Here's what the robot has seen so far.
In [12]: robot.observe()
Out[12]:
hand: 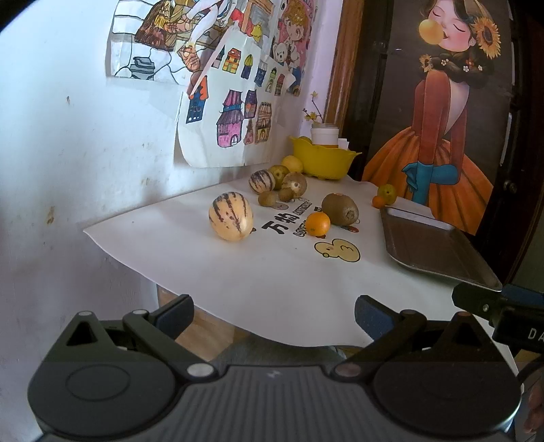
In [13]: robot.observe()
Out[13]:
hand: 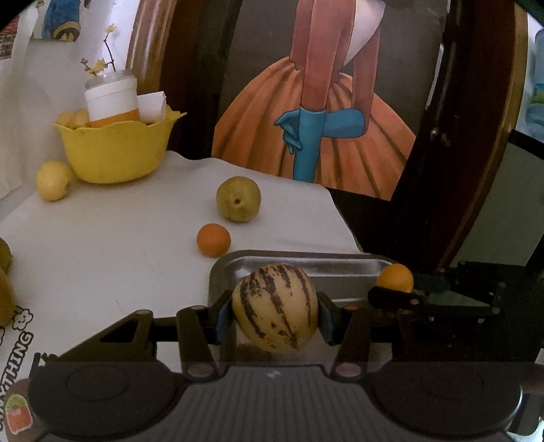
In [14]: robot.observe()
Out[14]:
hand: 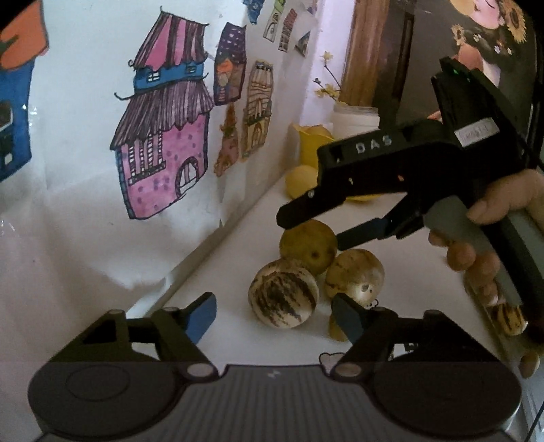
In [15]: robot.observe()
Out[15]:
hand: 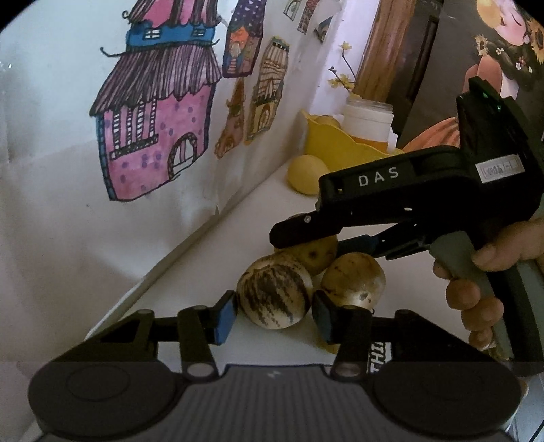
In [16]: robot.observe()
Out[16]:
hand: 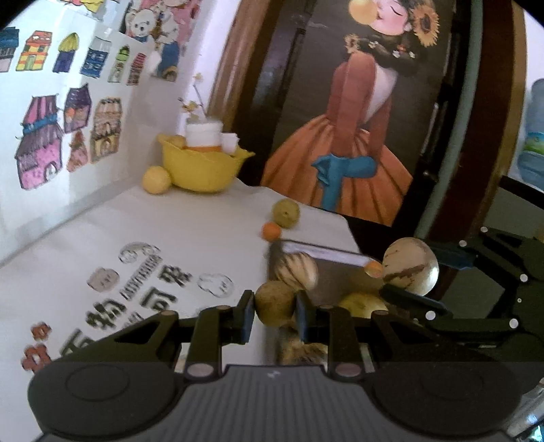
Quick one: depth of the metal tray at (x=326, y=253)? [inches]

16.3 inches.

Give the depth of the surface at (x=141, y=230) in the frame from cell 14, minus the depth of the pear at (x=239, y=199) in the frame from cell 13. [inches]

-6.1 inches.

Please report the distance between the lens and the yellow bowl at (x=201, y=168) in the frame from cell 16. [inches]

18.6 inches.

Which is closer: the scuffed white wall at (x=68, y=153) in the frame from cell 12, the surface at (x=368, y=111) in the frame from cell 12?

The scuffed white wall at (x=68, y=153) in the frame from cell 12.

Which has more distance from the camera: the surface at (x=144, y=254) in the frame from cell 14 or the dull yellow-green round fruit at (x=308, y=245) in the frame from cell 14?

The dull yellow-green round fruit at (x=308, y=245) in the frame from cell 14.

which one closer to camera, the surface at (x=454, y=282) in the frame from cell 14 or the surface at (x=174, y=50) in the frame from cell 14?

The surface at (x=174, y=50) in the frame from cell 14.

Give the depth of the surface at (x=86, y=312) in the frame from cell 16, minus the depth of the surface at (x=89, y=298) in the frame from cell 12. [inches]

-3.0 inches.

